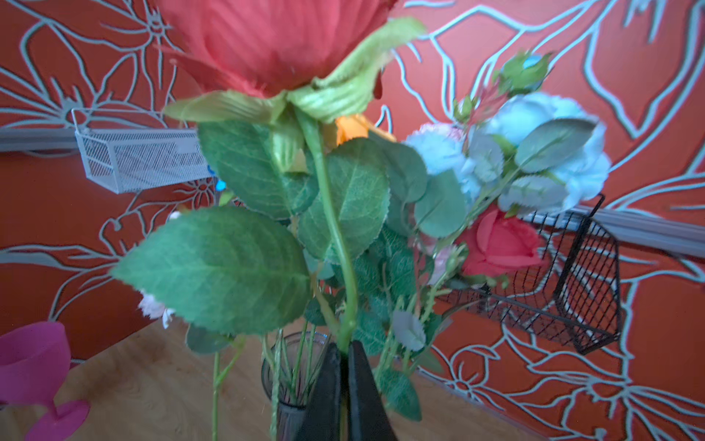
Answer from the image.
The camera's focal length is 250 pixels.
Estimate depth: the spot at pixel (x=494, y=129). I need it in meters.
0.163

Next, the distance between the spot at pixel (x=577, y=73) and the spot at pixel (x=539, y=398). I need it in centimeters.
51.6

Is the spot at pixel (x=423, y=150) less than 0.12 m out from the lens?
no

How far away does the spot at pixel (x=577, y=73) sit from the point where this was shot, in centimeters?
32.8

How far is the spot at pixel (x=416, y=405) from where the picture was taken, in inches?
5.9

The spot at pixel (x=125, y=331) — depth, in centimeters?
62.7

